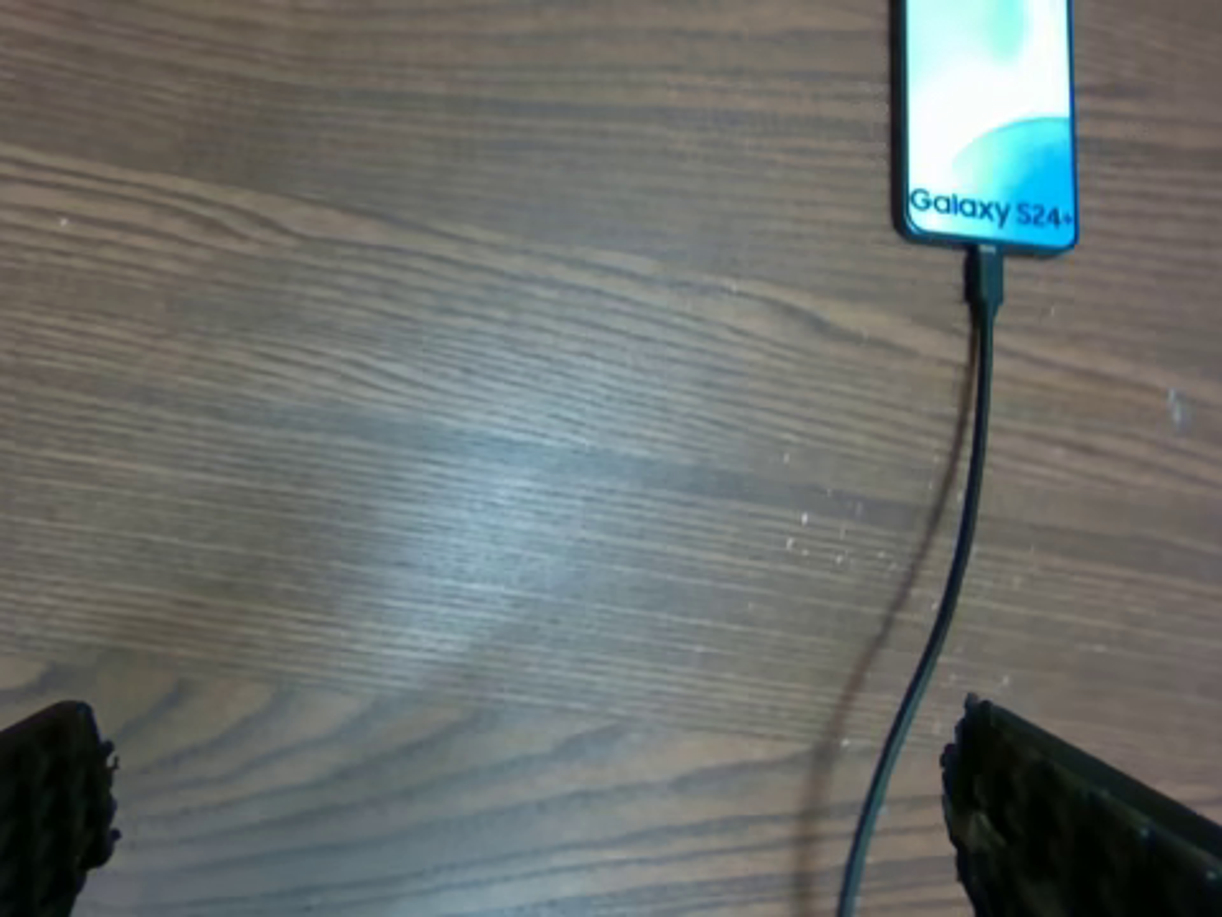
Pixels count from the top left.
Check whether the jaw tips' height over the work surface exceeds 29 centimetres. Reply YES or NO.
NO
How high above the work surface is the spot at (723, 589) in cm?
0.0 centimetres
